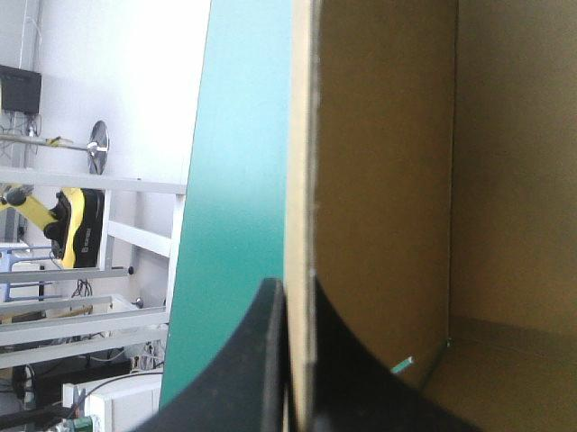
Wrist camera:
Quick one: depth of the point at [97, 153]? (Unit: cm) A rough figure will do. Approximately 335 cm.
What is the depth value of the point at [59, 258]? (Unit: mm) Looks like 3225 mm.
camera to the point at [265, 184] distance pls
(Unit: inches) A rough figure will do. I'd estimate 19 in.
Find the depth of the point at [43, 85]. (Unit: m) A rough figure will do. The camera is 4.86 m from the point at [43, 85].
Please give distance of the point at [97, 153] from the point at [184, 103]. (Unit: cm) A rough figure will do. They're about 134 cm apart.
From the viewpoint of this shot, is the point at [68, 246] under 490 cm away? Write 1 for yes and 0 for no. 1
